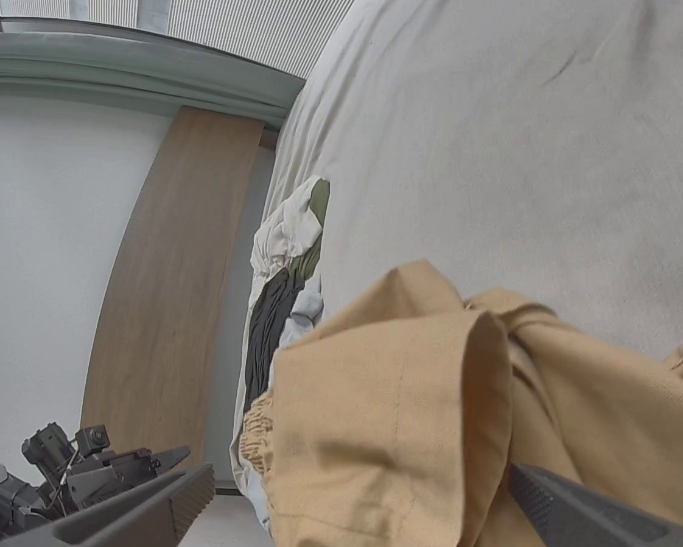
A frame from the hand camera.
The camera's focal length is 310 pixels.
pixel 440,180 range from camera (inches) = 10.0
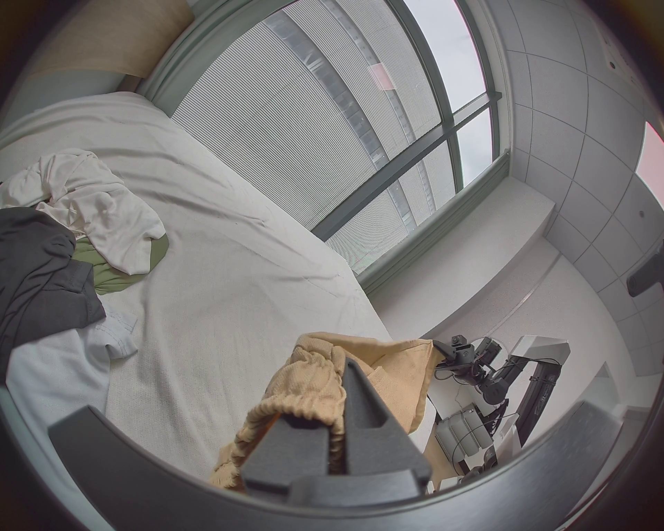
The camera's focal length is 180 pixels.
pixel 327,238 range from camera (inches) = 60.0
